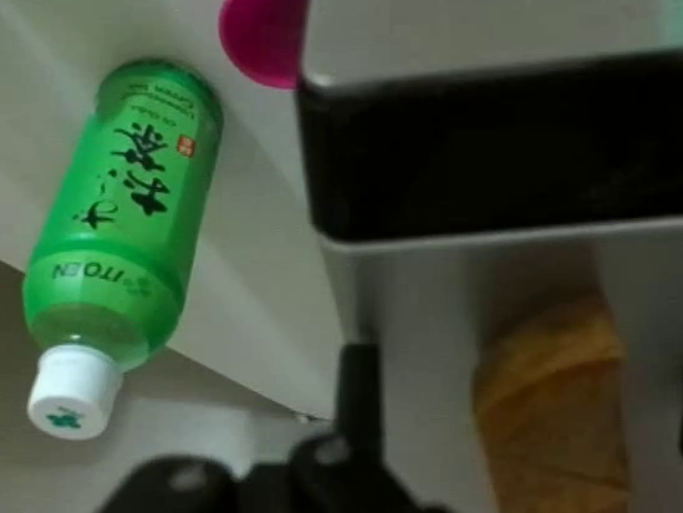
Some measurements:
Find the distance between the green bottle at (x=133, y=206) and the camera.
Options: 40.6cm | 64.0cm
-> 40.6cm
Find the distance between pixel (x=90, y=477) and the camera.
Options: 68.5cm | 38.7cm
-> 68.5cm
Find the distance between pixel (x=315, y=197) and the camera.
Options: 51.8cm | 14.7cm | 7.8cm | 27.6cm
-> 14.7cm
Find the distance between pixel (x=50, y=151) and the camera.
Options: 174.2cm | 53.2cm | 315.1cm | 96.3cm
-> 53.2cm
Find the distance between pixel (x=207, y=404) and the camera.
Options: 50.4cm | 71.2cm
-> 71.2cm
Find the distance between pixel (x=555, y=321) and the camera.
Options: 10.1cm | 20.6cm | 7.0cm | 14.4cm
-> 14.4cm
